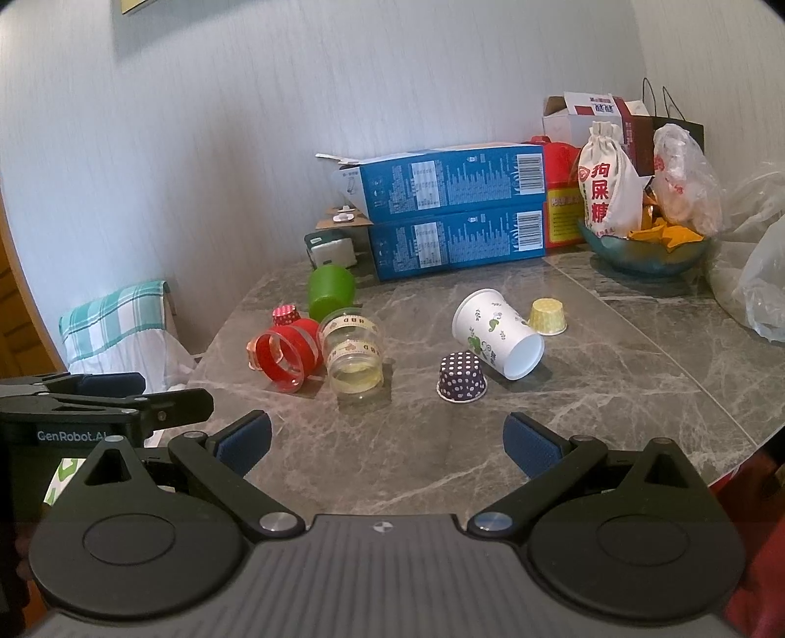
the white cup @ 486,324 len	9.6 cm.
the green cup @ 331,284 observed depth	49.0 cm.
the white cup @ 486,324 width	5.6 cm.
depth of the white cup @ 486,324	33.6 cm.
